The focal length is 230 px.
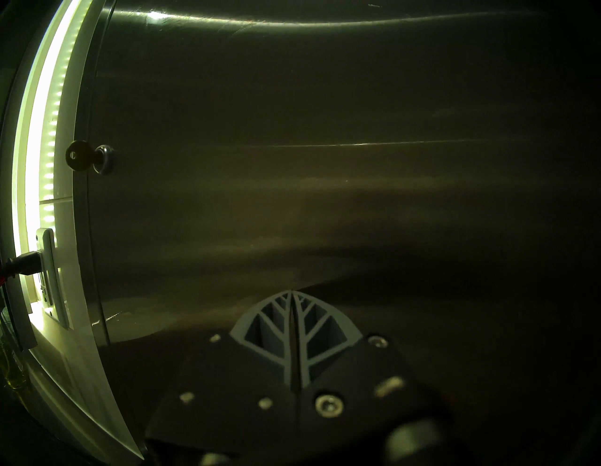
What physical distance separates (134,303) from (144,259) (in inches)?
1.59

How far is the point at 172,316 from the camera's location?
16.6cm

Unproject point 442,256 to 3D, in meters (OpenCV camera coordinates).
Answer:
(0.090, 0.016, 0.133)

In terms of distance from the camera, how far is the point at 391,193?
0.137 meters

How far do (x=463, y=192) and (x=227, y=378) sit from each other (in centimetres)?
15.4

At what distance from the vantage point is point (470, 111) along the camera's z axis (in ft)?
0.407

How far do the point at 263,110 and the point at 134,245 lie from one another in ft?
0.466

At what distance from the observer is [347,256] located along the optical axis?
14.3 cm

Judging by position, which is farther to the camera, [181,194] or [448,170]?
[181,194]

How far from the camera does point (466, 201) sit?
0.421 feet

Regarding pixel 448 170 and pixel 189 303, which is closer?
pixel 448 170

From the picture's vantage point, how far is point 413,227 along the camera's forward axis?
0.443 feet

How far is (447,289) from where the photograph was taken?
0.133 m

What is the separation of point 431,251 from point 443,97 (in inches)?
3.84

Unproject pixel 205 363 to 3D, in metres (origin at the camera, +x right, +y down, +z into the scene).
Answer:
(-0.029, 0.043, 0.069)

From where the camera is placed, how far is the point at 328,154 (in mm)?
142

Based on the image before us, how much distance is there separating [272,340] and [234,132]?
132 millimetres

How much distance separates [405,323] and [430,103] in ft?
0.458

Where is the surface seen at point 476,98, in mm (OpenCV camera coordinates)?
(115, -85, 122)

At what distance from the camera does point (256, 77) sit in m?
0.149
